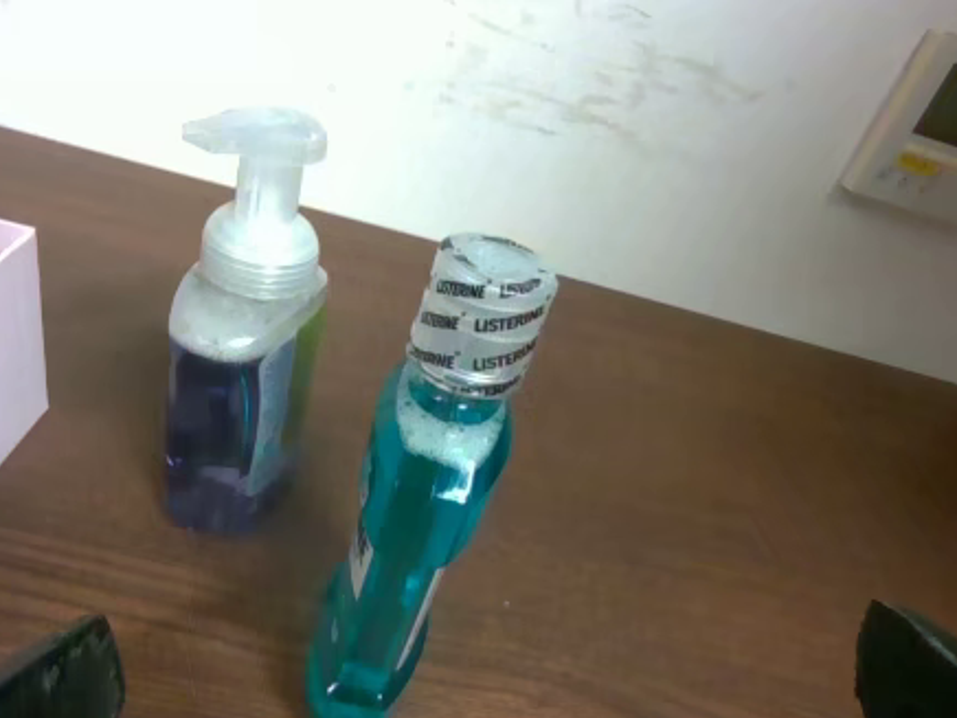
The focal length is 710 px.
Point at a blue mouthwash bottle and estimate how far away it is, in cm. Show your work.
Location: (440, 431)
Edges: (362, 472), (484, 507)
Size in the image = sqrt((484 - 362)^2 + (507 - 472)^2) = 127 px
True size ≈ 3.6 cm
Distance from the camera = focal length * true size / size in the image = 710 * 3.6 / 127 = 20.1 cm
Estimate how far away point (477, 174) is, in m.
0.58
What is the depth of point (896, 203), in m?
0.60
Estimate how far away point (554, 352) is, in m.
0.52
